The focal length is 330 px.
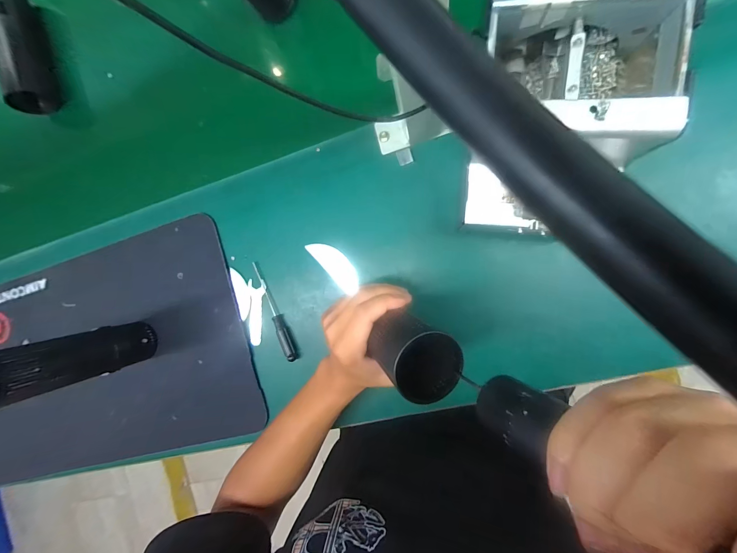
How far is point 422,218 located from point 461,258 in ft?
0.215

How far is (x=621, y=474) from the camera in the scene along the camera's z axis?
4.37 inches

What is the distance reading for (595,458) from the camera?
0.389ft

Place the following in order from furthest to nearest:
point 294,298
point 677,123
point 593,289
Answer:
1. point 294,298
2. point 593,289
3. point 677,123

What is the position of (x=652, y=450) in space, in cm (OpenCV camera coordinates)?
(9.5, 5.8, 10.9)

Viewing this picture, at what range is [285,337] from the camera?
0.398m

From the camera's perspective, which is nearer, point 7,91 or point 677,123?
point 677,123

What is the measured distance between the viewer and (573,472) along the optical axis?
0.400 ft

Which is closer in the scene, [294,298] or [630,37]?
[630,37]

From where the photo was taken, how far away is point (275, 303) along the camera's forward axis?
0.412 m

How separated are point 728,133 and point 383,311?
39.3 cm

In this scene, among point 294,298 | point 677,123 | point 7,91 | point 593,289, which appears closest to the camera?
point 677,123

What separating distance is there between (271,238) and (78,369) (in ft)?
0.801

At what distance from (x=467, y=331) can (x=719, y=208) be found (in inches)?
11.19

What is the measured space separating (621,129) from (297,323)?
358 mm

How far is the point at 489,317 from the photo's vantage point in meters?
0.376

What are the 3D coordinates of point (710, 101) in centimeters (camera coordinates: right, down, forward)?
(34.8, -17.8, 33.1)

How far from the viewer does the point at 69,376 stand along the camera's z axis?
1.110 feet

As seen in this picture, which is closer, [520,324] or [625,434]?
[625,434]

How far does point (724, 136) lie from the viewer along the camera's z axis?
329mm

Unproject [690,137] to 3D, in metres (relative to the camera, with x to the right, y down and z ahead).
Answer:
(0.335, -0.145, 0.340)

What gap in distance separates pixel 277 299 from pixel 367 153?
212 mm

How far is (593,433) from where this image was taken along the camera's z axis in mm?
125
